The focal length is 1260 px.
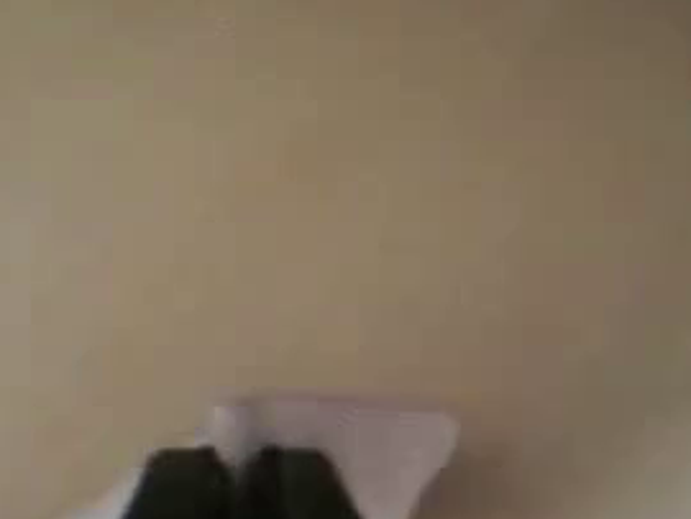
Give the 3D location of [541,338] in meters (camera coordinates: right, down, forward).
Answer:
(0.025, 0.010, 0.164)

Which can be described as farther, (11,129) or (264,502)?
(11,129)

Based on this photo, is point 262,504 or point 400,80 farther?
point 400,80

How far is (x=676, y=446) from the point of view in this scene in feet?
0.514

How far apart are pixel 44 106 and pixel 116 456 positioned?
0.057 metres

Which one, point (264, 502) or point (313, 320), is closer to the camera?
point (264, 502)

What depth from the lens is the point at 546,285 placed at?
16.6 centimetres

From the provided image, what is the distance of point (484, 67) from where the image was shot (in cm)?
17.5

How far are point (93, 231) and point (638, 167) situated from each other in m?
0.079

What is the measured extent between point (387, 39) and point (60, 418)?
72 millimetres

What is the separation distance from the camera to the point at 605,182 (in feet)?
0.547

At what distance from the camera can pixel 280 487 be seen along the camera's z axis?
10.7cm

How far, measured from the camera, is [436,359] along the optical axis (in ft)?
0.549

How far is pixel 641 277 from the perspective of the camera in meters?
0.163

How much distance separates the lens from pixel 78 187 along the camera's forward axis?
190mm

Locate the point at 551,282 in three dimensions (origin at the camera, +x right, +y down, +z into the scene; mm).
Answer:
(26, 3, 166)

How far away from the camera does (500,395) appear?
0.538ft

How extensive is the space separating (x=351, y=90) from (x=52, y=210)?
50 millimetres

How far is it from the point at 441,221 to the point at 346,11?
0.036 m

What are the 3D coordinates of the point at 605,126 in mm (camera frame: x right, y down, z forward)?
(34, -18, 168)

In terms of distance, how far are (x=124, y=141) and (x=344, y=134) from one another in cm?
3.5
